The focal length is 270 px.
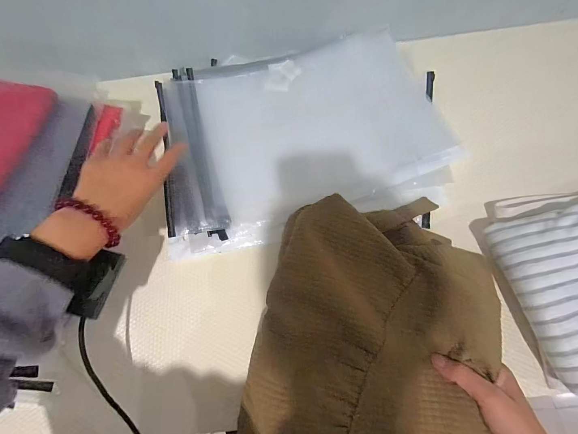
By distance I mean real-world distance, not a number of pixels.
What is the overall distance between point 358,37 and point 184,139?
0.377 meters

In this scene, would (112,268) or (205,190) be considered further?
(205,190)

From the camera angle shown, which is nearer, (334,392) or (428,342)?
(334,392)

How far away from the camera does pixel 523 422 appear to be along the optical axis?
0.795ft

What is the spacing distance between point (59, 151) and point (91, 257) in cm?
17.8

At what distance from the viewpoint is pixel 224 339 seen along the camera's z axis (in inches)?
14.23

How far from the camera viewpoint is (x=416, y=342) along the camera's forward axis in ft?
0.988

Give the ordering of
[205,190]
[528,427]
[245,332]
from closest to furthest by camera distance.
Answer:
[528,427], [245,332], [205,190]

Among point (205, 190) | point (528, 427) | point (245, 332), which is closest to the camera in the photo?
point (528, 427)

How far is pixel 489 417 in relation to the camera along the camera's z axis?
0.253 meters

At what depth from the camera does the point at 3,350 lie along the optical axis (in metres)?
0.206

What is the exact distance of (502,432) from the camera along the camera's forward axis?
9.66 inches

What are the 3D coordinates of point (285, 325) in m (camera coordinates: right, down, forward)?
(-0.004, 0.118, 0.297)

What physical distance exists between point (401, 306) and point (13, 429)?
19.98 inches

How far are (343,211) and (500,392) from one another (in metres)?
0.230

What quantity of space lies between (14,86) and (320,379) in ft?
1.731

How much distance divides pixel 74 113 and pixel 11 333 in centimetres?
28.7

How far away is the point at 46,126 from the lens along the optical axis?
1.170 feet

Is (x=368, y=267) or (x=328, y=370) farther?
(x=368, y=267)

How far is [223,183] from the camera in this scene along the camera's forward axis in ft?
1.376

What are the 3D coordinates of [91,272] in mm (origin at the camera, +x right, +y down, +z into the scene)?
(-196, 55, 271)

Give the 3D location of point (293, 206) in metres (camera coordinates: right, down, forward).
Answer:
(0.007, -0.016, 0.416)

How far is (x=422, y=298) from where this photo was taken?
0.315 m
